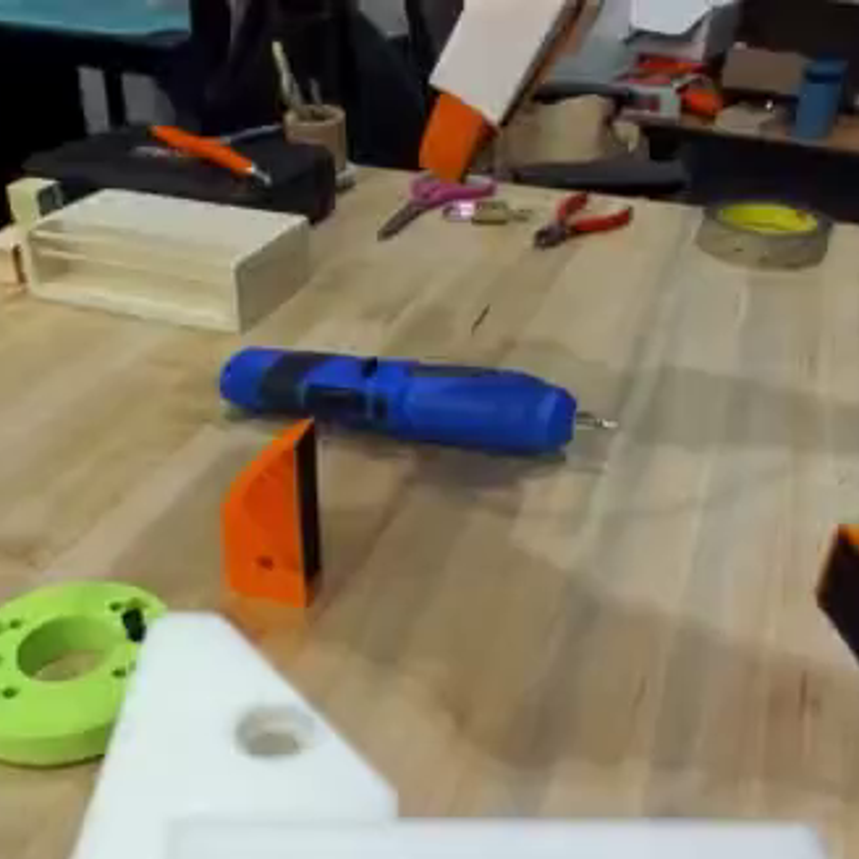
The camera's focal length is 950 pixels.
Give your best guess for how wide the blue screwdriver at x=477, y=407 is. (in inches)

1.7 in.

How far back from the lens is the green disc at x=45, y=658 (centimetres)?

38.9 cm.

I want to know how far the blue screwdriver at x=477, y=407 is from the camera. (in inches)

20.2 in.

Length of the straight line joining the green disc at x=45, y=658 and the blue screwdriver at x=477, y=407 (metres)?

0.251 m.

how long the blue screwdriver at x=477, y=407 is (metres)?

0.233 m.

